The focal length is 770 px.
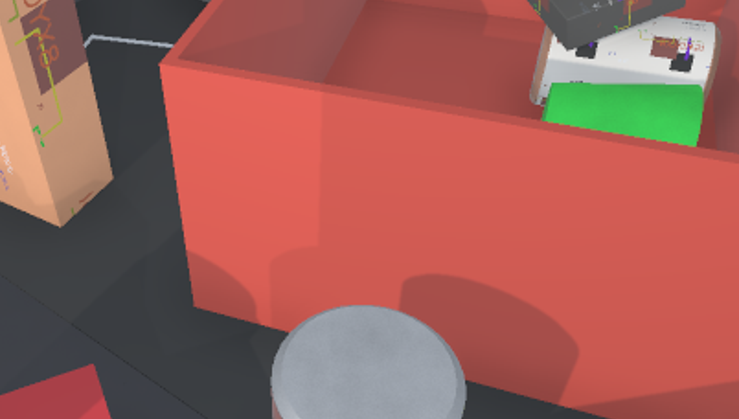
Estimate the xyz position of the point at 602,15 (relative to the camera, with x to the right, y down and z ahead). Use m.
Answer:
(0.147, -0.125, 0.532)

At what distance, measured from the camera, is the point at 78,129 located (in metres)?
0.476

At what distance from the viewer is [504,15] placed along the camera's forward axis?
2.348ft

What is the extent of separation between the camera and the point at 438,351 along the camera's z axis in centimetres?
30.5

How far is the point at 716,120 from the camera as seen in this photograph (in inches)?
24.01

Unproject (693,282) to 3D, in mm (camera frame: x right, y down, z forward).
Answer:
(132, 31, 346)

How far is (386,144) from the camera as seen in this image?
336 millimetres

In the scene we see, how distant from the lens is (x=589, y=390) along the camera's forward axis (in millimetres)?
409

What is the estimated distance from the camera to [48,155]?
45.7 cm

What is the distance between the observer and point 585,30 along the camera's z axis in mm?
537

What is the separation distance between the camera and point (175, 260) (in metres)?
0.478

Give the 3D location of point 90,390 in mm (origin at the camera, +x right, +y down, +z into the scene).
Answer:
(-128, 83, 335)
